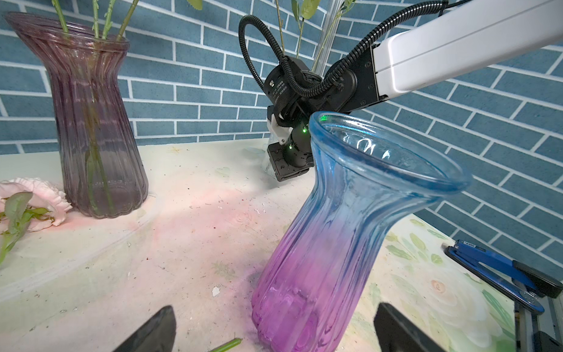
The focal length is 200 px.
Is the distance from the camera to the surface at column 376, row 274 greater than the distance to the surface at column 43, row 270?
Yes.
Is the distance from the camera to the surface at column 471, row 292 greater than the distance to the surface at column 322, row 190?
Yes.
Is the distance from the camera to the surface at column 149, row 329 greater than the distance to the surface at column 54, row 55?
No.
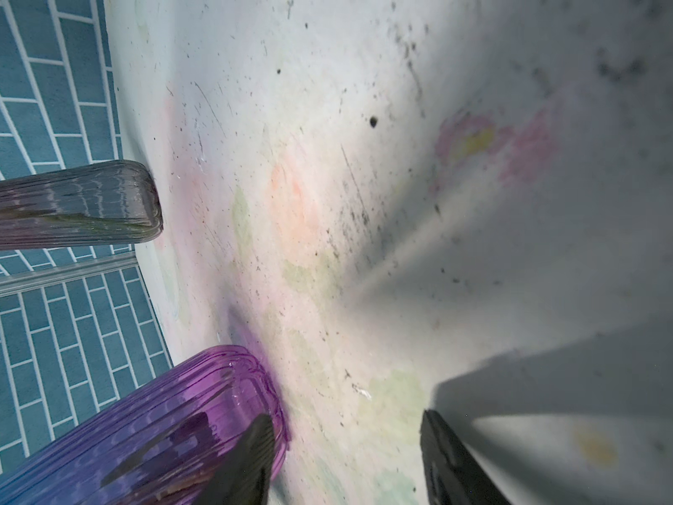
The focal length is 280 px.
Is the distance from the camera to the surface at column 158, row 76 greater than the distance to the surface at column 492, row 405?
Yes.
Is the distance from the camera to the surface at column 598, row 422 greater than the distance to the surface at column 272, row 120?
No.
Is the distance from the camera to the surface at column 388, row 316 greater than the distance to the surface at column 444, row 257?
Yes.
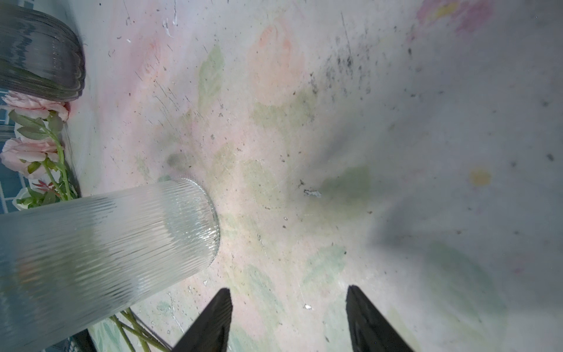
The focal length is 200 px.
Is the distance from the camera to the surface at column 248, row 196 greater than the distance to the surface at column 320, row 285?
Yes.
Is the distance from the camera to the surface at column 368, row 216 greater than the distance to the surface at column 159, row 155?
No.
